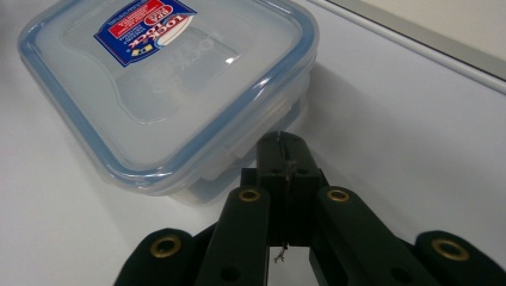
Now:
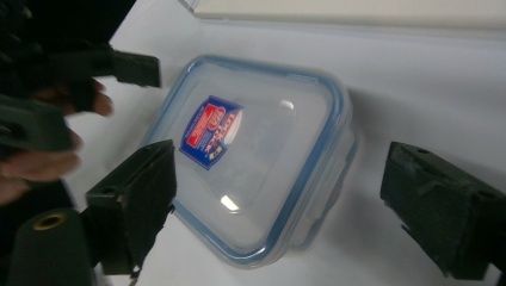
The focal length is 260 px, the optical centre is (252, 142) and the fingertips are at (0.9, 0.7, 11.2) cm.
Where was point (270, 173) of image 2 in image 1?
[202, 88]
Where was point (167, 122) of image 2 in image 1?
[90, 2]
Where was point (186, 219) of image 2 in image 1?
[68, 114]
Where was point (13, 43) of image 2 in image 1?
out of view
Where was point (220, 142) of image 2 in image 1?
[152, 40]
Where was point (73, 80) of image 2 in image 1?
out of view
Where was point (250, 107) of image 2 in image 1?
[204, 15]
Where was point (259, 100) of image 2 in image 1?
[219, 11]
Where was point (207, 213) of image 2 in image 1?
[100, 114]
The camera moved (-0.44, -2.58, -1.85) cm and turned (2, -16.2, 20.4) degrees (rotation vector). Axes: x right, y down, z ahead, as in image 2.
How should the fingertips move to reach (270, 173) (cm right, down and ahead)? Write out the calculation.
Same point in image 1: (202, 88)
Lens distortion: small
With the camera's turn undone = (202, 88) rotated by (-2, 16.2, -20.4) degrees = (261, 106)
Shift in y = 106 - 173 = -67 px
Pixels from centre = 106 - 142 = -36 px
Depth = (focal length × move down - pixels from centre × move ahead) / shift = (260 × (-2.58) - (-36) × (-1.85)) / (-67) = (-670.8 - 66.6) / (-67) = -737.4 / (-67) = 11.0 cm
Right of the camera = (x - centre x) × depth / focal length = (270 - 252) × 11.0 / 260 = 0.8 cm
Down from the camera = (y - centre y) × depth / focal length = (173 - 142) × 11.0 / 260 = 1.3 cm
Offset = (right, down, depth) - fingertips = (0.8, 1.3, 11.0) - (0.9, 0.7, 11.2) = (-0.1, 0.6, -0.2) cm
Between the fingers? yes
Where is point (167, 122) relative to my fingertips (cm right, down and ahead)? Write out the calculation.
Same point in image 1: (90, 2)
Lens distortion: small
With the camera's turn undone = (90, 2) rotated by (-2, 16.2, -20.4) degrees = (149, 75)
Shift in y = 75 - 122 = -47 px
Pixels from centre = 75 - 142 = -67 px
Depth = (focal length × move down - pixels from centre × move ahead) / shift = (260 × (-2.58) - (-67) × (-1.85)) / (-47) = (-670.8 - 123.95) / (-47) = -794.75 / (-47) = 16.9 cm
Right of the camera = (x - centre x) × depth / focal length = (167 - 252) × 16.9 / 260 = -5.5 cm
Down from the camera = (y - centre y) × depth / focal length = (122 - 142) × 16.9 / 260 = -1.3 cm
Offset = (right, down, depth) - fingertips = (-5.5, -1.3, 16.9) - (0.9, 0.7, 11.2) = (-6.4, -2.0, 5.7) cm
Between the fingers? no
